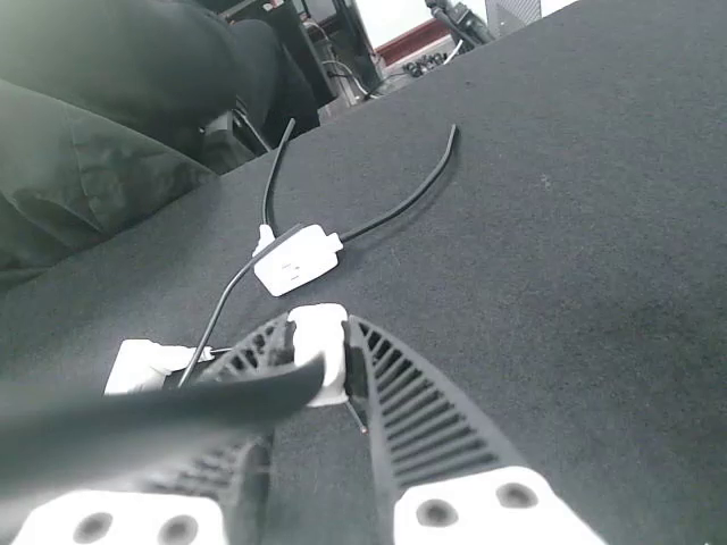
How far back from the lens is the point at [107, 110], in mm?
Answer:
roughly 436 mm
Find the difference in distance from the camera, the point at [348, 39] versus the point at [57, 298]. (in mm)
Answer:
roughly 995 mm
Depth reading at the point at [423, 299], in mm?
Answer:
roughly 292 mm
